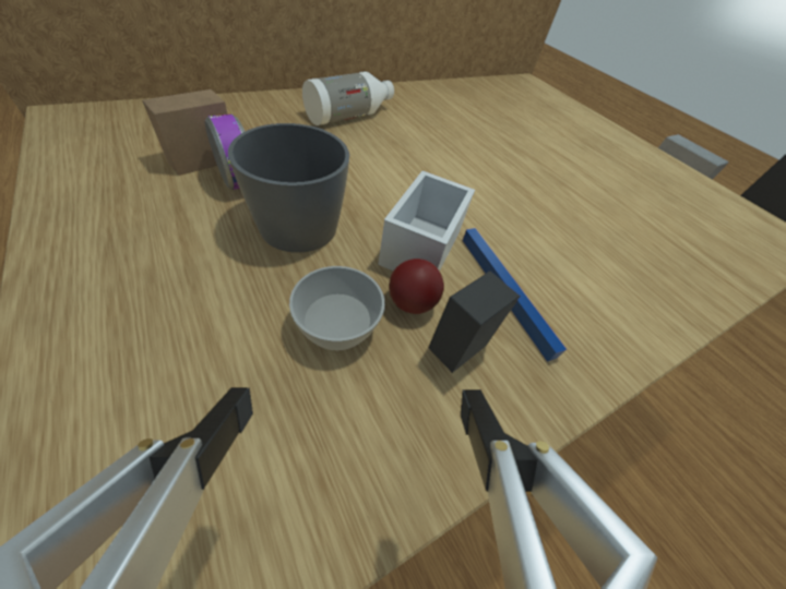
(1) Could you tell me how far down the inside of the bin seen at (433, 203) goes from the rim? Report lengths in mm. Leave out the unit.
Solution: 61
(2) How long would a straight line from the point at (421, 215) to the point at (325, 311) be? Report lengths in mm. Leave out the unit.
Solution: 198
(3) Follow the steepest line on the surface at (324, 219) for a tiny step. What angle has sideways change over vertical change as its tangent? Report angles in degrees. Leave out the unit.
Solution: 8
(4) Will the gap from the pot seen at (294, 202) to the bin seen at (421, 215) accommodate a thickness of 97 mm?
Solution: No
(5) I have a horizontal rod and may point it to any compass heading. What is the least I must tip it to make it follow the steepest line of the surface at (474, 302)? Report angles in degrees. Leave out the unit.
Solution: 0
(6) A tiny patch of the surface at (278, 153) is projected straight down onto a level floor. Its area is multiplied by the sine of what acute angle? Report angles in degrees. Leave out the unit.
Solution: 7
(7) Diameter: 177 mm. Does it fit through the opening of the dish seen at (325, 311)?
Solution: No
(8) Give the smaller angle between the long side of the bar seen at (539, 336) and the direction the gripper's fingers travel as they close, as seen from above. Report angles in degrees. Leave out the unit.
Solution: 69
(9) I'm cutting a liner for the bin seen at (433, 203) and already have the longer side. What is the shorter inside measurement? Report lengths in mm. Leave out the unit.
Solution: 55
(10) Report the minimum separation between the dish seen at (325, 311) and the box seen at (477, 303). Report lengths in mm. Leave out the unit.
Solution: 50
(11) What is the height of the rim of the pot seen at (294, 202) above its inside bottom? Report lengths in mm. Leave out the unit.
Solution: 97
